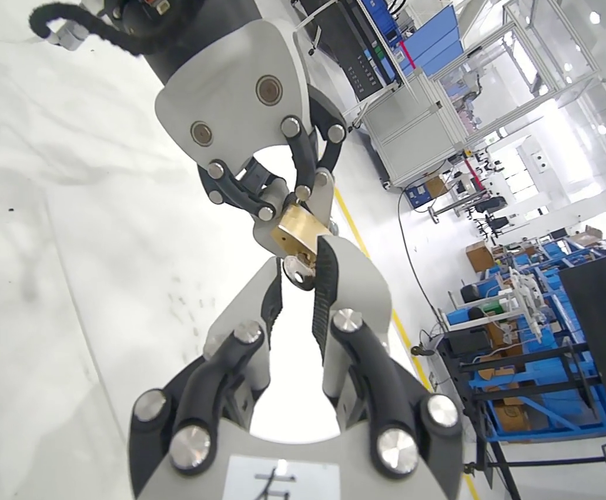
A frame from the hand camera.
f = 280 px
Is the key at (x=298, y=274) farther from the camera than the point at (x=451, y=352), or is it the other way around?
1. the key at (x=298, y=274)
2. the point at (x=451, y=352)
2. the point at (x=451, y=352)
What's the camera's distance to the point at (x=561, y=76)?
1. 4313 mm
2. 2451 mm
2. 2451 mm
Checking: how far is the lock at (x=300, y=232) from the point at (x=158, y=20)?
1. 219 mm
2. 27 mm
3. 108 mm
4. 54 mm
3. 108 mm
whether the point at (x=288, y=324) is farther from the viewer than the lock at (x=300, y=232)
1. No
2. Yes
2. Yes
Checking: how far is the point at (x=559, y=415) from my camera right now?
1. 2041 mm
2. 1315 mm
1. 2041 mm
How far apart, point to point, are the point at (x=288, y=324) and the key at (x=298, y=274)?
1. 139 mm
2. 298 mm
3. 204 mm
3. 204 mm
